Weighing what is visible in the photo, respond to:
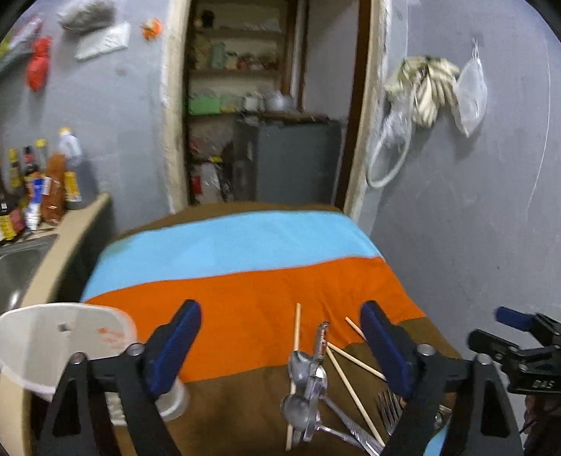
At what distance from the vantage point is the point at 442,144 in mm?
598

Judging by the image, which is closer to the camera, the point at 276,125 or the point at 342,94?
the point at 276,125

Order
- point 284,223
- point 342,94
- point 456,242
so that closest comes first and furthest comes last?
point 284,223 < point 456,242 < point 342,94

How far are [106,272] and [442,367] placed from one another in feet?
1.401

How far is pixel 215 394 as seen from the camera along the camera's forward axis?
183 millimetres

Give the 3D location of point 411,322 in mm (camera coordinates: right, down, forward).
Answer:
(193, 136, 277)

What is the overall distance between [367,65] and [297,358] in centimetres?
95.4

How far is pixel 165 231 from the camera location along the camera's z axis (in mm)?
403

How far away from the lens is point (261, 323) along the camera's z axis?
266 mm

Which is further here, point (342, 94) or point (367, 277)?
point (342, 94)

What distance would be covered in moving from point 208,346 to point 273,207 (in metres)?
0.330

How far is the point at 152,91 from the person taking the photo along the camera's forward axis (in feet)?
1.624

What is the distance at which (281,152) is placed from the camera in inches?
43.36

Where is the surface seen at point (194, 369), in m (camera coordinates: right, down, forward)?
(-0.095, 0.153, 0.204)

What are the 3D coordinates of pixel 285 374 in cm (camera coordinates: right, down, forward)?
(0.6, 15.6, 21.0)

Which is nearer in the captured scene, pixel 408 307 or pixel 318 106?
pixel 408 307

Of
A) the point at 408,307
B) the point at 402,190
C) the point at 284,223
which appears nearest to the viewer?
the point at 408,307

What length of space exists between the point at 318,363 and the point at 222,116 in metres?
1.927

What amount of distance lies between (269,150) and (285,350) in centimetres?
98.2

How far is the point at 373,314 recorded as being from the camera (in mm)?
92

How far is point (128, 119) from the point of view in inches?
19.94

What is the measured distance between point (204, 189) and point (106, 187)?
0.997 metres

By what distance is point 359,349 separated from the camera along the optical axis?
0.236 metres
